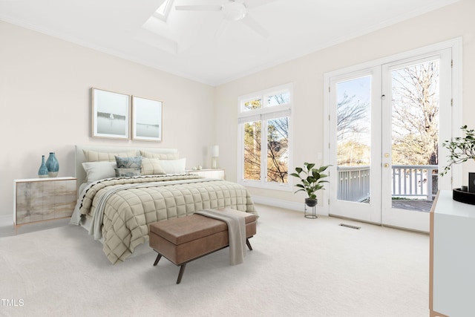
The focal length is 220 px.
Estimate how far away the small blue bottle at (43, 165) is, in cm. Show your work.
Opposite edges: (43, 155), (43, 177)
Real span ≈ 34.1 cm
Apparent span = 177 - 155 = 22 px
Distance = focal length · real span / apparent span = 220 · 34.1 / 22 = 341.0 cm
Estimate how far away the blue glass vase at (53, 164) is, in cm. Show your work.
Opposite edges: (49, 152), (55, 177)
Real span ≈ 38.5 cm
Apparent span = √((55 - 49)² + (177 - 152)²) = 26 px
Distance = focal length · real span / apparent span = 220 · 38.5 / 26 = 325.8 cm
